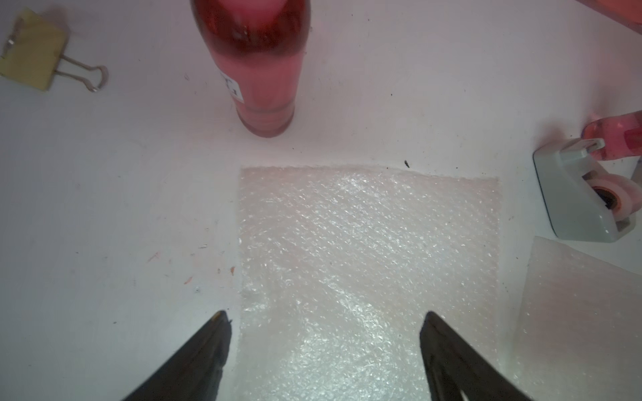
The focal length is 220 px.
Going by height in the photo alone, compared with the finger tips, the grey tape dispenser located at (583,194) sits higher.
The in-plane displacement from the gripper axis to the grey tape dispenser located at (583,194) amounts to 31.2 cm right and 2.9 cm down.
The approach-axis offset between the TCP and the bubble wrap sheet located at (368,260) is 12.7 cm.
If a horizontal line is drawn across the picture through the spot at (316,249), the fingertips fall below it.
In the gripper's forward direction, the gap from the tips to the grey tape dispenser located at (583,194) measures 17.6 cm.
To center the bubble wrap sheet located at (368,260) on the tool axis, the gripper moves 5.1 cm right and 7.9 cm down.
